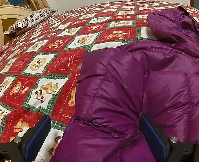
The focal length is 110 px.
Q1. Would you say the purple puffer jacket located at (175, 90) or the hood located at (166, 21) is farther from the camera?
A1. the hood

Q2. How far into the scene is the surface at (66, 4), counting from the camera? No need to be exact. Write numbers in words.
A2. sixty-four inches

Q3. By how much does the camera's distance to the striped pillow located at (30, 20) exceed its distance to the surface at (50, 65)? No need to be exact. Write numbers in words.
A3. twenty-four inches

